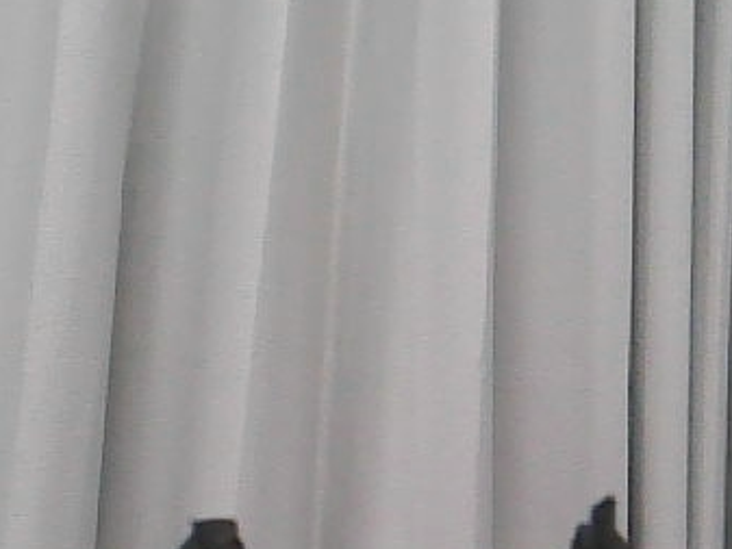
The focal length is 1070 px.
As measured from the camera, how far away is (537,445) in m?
0.73

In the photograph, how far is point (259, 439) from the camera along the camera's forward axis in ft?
2.16

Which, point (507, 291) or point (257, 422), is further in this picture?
point (507, 291)

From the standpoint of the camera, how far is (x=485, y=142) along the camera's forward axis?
27.02 inches

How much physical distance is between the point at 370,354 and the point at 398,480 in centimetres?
8.4

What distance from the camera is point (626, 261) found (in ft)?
2.41

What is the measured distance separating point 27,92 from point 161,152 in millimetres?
85

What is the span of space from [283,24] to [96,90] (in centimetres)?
12.8

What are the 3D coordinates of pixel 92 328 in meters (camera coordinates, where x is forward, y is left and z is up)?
(0.625, 0.157, -0.031)

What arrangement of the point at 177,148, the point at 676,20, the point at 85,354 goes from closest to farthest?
the point at 85,354 < the point at 177,148 < the point at 676,20

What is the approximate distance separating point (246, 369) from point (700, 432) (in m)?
0.33

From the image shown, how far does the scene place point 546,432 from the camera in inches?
28.82

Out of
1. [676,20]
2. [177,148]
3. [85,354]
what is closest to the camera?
[85,354]

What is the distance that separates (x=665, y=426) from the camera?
73.4 cm

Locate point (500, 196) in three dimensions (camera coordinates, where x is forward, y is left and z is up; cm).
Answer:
(73.6, -9.3, 5.4)

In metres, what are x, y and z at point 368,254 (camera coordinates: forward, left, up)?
(0.712, -0.002, 0.013)

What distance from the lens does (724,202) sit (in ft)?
2.49

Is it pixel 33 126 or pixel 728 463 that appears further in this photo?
pixel 728 463

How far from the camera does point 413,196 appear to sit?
0.71 meters

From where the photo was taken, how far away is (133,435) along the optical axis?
0.67 meters

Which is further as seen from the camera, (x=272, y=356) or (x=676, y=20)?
(x=676, y=20)

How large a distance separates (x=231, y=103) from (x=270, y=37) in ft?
0.16

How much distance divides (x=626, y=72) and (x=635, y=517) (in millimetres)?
309
